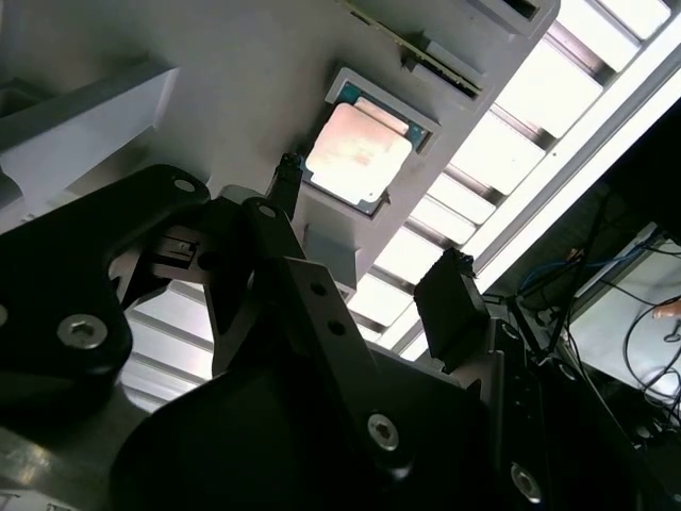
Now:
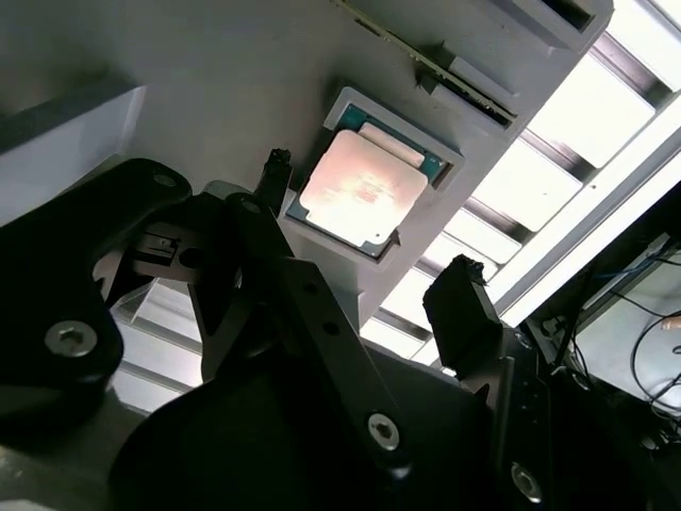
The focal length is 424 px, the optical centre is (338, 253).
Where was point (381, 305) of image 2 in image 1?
[375, 262]
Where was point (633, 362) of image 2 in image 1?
[626, 350]
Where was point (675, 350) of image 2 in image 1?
[666, 339]
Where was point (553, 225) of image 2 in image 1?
[522, 188]
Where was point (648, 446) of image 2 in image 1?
[643, 435]
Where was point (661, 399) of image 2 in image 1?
[653, 387]
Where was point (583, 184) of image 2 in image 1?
[546, 152]
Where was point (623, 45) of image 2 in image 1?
[573, 33]
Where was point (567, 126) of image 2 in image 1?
[530, 101]
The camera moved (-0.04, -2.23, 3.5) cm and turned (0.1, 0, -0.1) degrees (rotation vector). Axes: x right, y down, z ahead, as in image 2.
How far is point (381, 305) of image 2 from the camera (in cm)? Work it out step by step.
In image 1: (375, 262)
Lens distortion: small
With the camera's turn undone = (375, 262) rotated by (-0.1, 0, 0.1) degrees = (375, 263)
Parallax in y = 263 - 305 = -42 px
Pixels from centre = 263 - 253 = 10 px
Depth = (focal length * move down - pixels from centre * move ahead) / parallax = (424 * (-2.23) - 10 * 3.5) / (-42) = (-945.52 - 35) / (-42) = -980.52 / (-42) = 23.3 cm
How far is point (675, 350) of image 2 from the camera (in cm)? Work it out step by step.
In image 1: (666, 339)
Lens distortion: small
With the camera's turn undone = (666, 339) rotated by (-0.1, 0, 0.1) degrees = (666, 340)
Parallax in y = 340 - 350 = -10 px
Pixels from centre = 340 - 253 = 87 px
Depth = (focal length * move down - pixels from centre * move ahead) / parallax = (424 * (-2.23) - 87 * 3.5) / (-10) = (-945.52 - 304.5) / (-10) = -1250.02 / (-10) = 125.0 cm
